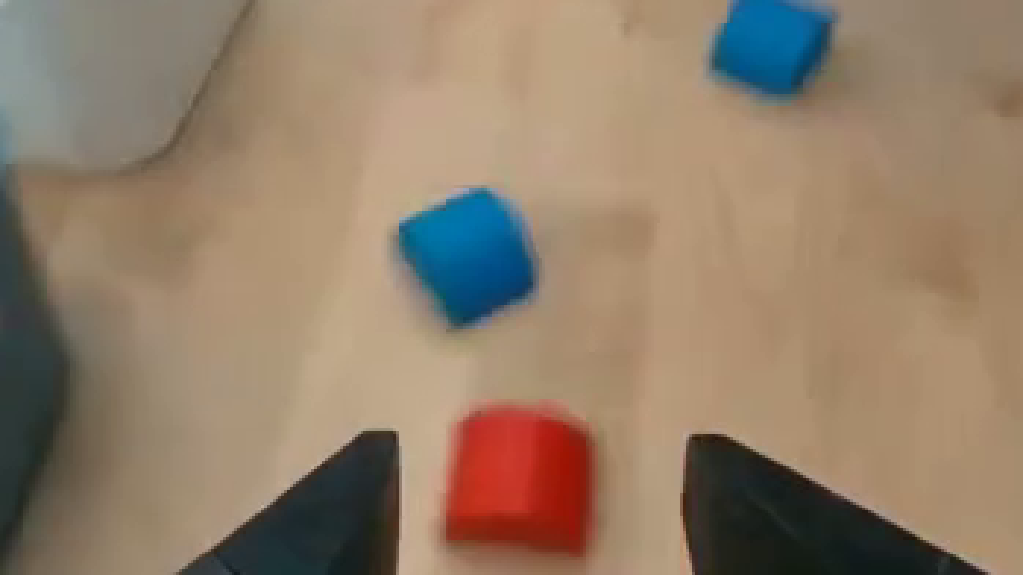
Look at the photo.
Test: the red block width greater than 0.02 m? Reply YES or NO.
YES
